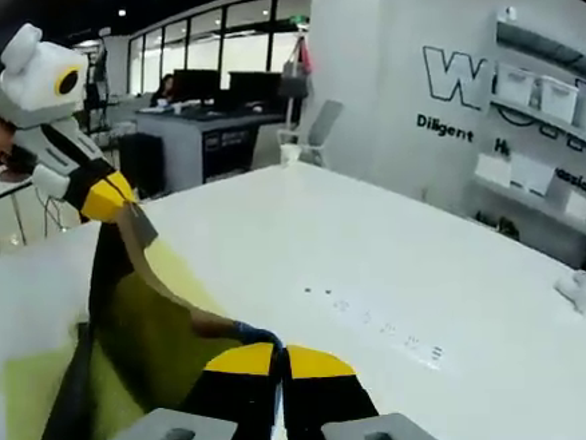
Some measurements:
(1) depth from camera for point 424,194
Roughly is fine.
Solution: 2.4 m
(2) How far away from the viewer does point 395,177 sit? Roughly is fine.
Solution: 2.5 m
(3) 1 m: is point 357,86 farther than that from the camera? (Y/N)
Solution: Y
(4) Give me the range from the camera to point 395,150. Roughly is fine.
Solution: 2.4 m
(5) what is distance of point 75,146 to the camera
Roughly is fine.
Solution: 0.2 m
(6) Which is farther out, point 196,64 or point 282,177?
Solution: point 196,64
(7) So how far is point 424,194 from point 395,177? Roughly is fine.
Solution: 0.3 m
